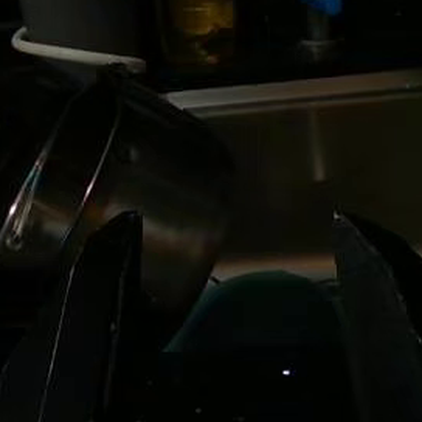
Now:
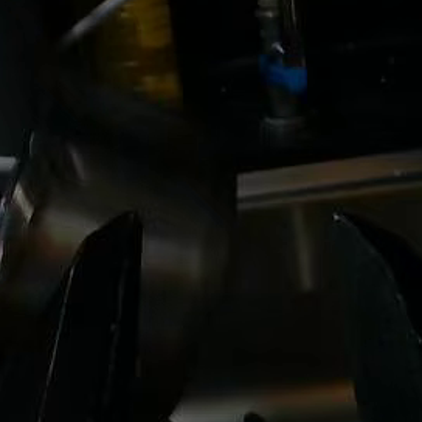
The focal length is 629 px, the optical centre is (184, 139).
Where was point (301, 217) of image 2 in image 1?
[330, 117]
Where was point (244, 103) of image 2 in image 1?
[284, 30]
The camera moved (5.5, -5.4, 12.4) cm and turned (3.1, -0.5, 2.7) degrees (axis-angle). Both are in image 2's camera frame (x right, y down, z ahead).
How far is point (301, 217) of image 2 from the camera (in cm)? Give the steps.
In image 1: (330, 117)
Lens distortion: small
Without the rotation = (330, 117) rotated by (-3.1, 0.5, -2.7) degrees = (335, 144)
Shift in y = 144 − 217 = -73 px
Pixels from centre = 144 − 139 = 5 px
Depth = (focal length × move down − pixels from centre × move ahead) ÷ shift = (629 × (-5.4) − 5 × 12.4) ÷ (-73) = (-3396.6 − 62) ÷ (-73) = -3458.6 ÷ (-73) = 47.4 cm
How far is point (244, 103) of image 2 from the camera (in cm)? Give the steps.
In image 1: (284, 30)
Lens distortion: small
Without the rotation = (284, 30) rotated by (-3.1, 0.5, -2.7) degrees = (284, 60)
Shift in y = 60 − 103 = -43 px
Pixels from centre = 60 − 139 = -79 px
Depth = (focal length × move down − pixels from centre × move ahead) ÷ shift = (629 × (-5.4) − (-79) × 12.4) ÷ (-43) = (-3396.6 − (-979.6)) ÷ (-43) = -2417 ÷ (-43) = 56.2 cm
